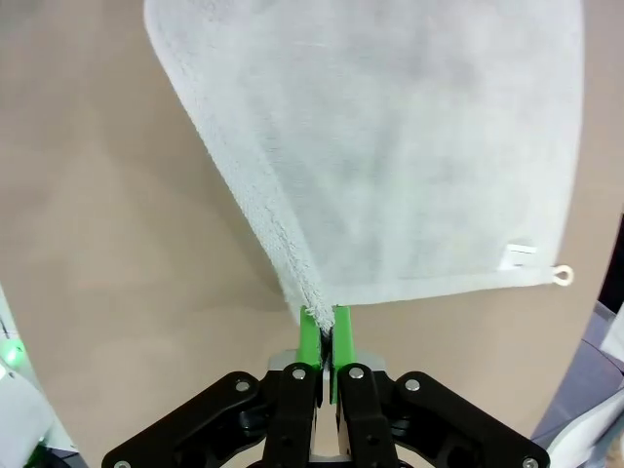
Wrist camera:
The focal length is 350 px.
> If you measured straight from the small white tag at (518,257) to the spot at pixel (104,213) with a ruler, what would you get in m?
0.318 meters
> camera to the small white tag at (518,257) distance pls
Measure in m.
0.267 meters
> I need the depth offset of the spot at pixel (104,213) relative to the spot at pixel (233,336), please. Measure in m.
-0.048 meters
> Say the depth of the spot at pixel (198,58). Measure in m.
0.170 meters
